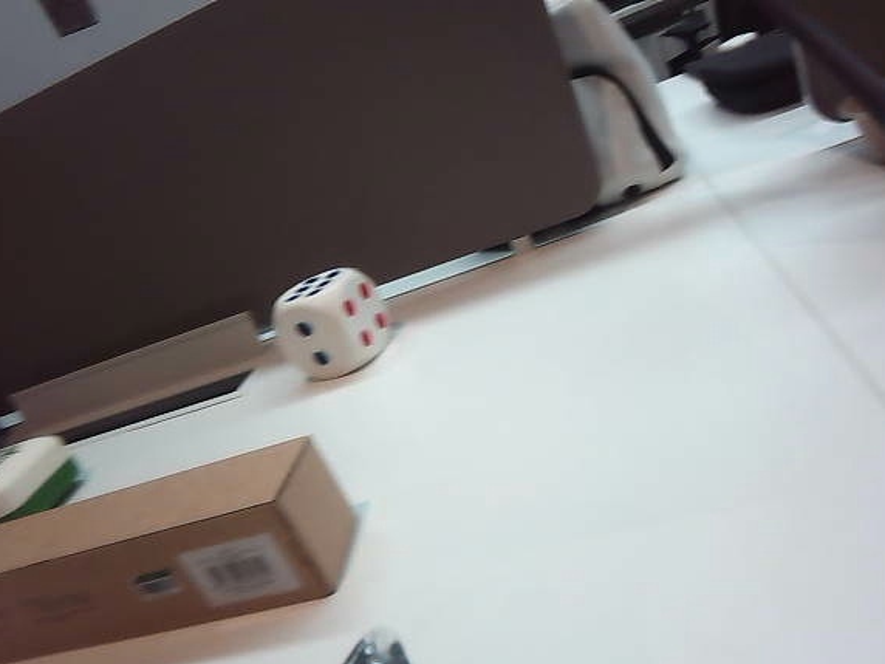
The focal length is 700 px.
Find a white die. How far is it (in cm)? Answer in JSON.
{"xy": [331, 319], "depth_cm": 63.1}
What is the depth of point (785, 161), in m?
0.70
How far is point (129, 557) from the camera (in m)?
0.40
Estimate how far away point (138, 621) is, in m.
0.42
